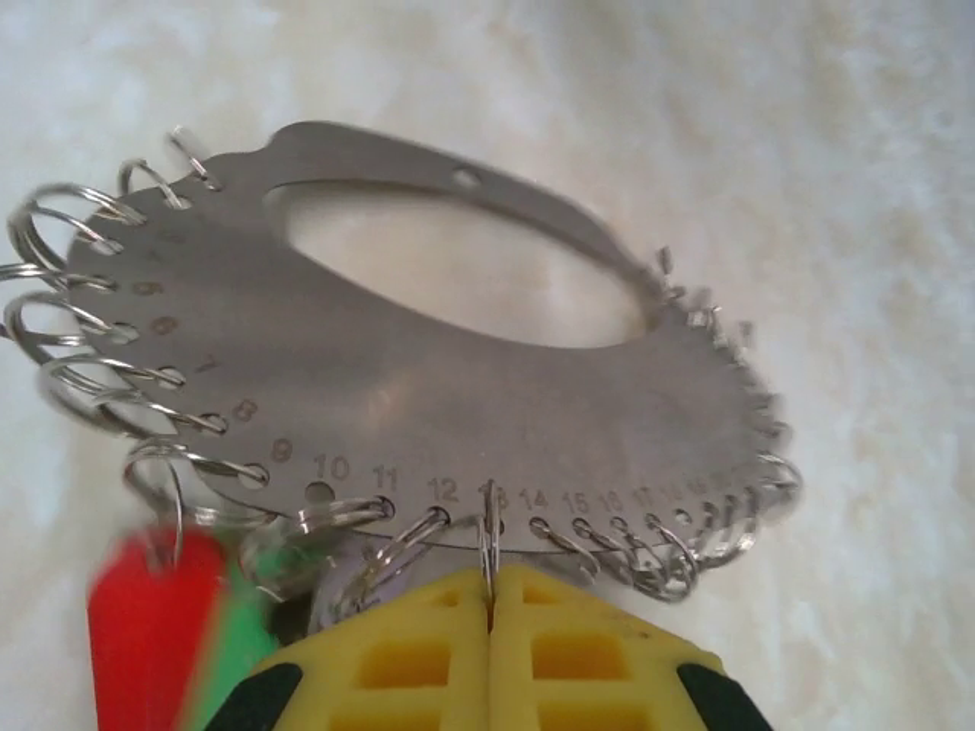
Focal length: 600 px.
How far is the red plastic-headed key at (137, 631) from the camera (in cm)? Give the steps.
True size ≈ 2.0 cm
Endpoints: (90, 631), (206, 631)
Apparent size = 206 - 90 = 116 px
Distance from the camera = focal length × true size / apparent size = 600 × 2.0 / 116 = 10.3 cm
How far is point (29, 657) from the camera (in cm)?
10.2
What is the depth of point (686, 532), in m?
0.140
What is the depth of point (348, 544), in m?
0.112
